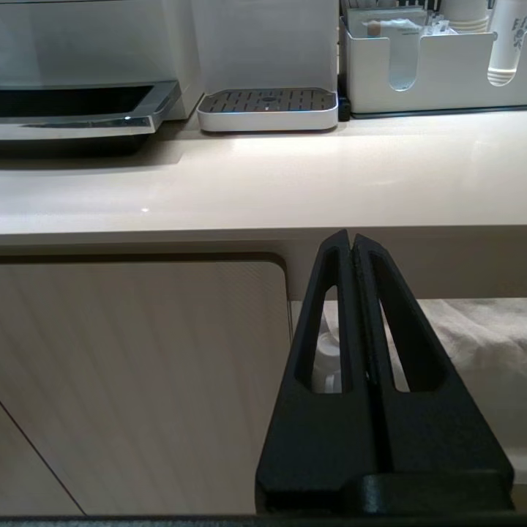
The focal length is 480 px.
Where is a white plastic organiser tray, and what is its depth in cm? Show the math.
Pixel: (451, 86)
Edges: (450, 35), (451, 108)
Size in pixels = sqrt((451 - 450)^2 + (108 - 35)^2) = 73 px
Physical size ≈ 9.5 cm
Depth = focal length * physical size / size in pixels = 480 * 9.5 / 73 = 62.5 cm
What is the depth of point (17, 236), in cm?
46.9
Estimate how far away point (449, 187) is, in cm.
51.4
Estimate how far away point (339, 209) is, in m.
0.486
